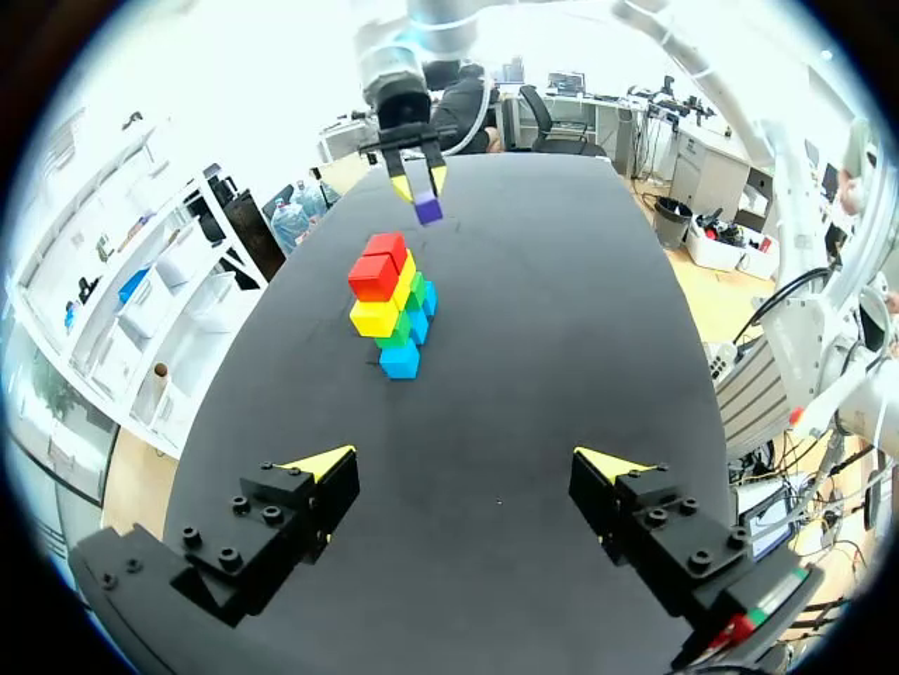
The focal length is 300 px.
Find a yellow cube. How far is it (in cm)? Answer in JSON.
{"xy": [372, 319], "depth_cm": 24.5}
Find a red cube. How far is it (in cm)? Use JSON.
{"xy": [372, 274], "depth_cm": 22.8}
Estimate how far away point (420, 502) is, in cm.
22.6
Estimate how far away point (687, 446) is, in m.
0.211
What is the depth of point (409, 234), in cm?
47.5
